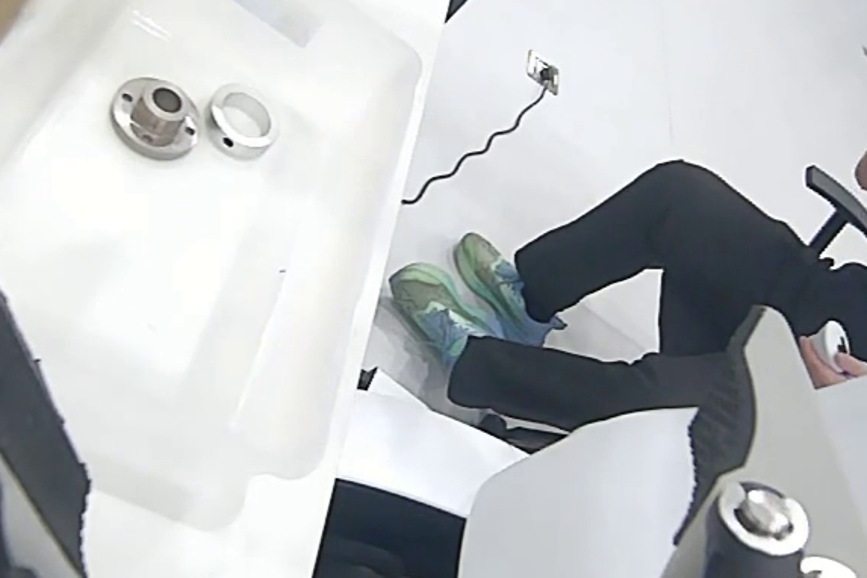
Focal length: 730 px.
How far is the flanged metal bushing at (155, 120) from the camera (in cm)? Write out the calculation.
Physical size: about 5.0 cm
Endpoints: (155, 79), (155, 159)
Size in the image = 159 - 79 = 80 px
Depth = focal length * physical size / size in the image = 730 * 5.0 / 80 = 45.6 cm
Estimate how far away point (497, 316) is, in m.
1.507
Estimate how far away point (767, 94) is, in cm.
326.6
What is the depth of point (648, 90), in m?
2.584
